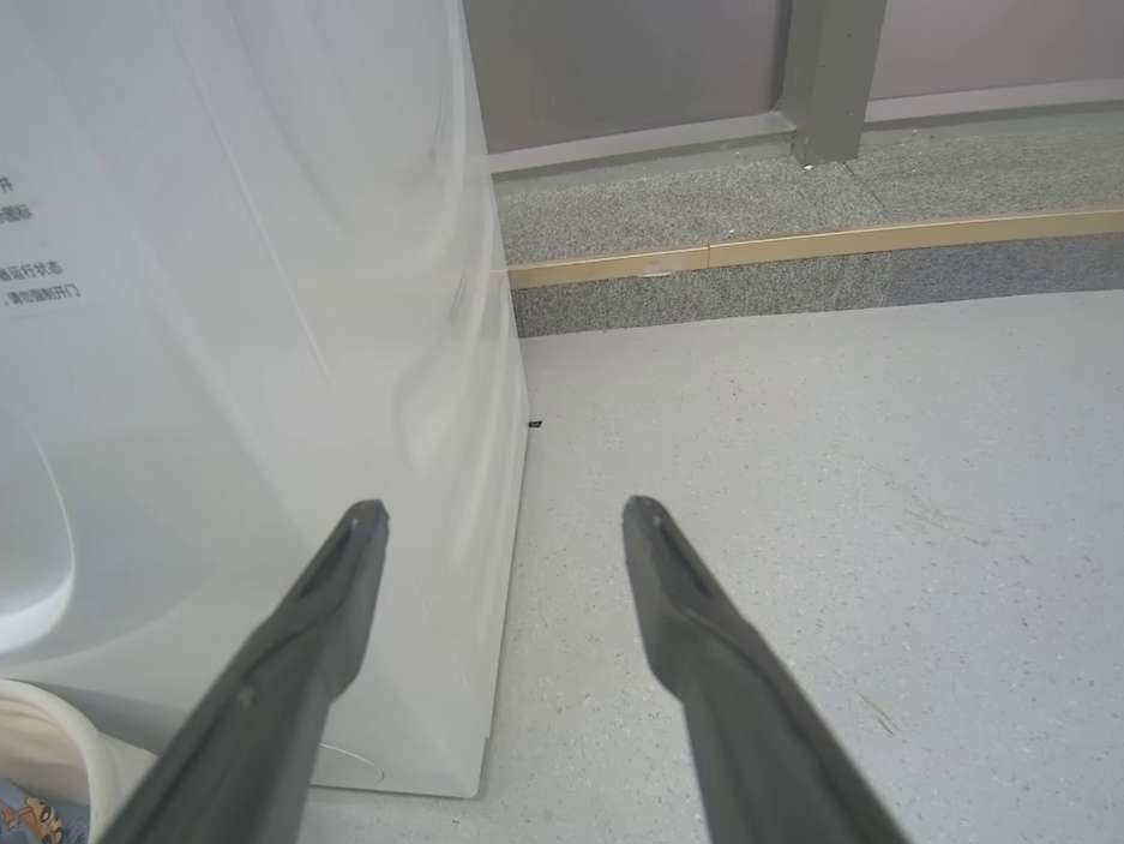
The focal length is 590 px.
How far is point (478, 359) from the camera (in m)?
0.475
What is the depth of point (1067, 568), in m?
0.501
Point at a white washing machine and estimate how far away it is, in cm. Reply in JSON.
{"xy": [127, 316], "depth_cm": 15.3}
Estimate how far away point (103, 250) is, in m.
0.141
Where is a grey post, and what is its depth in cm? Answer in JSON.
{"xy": [830, 46], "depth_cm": 81.3}
